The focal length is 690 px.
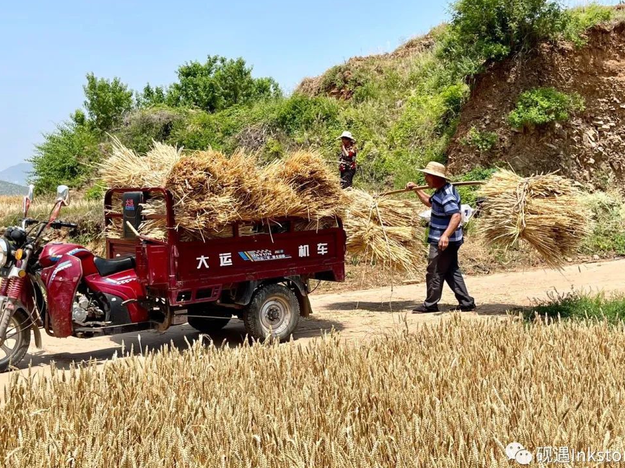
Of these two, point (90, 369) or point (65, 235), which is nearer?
point (90, 369)

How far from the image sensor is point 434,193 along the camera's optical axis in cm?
864

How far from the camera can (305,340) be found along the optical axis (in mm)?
7538

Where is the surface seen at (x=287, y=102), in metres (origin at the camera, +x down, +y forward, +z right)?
(-4.10, 21.52, -0.78)

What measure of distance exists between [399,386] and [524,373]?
0.83 m

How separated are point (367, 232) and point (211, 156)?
265 cm

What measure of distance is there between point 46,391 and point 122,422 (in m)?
0.76

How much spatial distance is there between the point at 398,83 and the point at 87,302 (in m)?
17.0

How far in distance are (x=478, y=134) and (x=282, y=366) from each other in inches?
487

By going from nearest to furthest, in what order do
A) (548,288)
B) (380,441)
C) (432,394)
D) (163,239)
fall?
(380,441), (432,394), (163,239), (548,288)

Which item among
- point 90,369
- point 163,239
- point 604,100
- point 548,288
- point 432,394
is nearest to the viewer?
point 432,394

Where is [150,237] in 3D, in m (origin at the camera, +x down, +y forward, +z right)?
(0.03, 6.55, -1.53)

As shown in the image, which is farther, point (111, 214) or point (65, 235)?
point (65, 235)

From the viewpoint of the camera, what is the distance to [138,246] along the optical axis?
21.8 feet

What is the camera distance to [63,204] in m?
6.27

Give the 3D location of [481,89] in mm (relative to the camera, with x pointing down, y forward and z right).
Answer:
(-3475, 16495, 4041)

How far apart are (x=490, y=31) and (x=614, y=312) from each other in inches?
411

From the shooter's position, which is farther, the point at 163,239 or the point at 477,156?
the point at 477,156

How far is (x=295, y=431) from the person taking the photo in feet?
11.1

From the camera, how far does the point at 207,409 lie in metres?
3.84

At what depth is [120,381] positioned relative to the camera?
452cm

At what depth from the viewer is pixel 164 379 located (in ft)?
14.8

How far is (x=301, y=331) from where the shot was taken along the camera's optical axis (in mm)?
8120
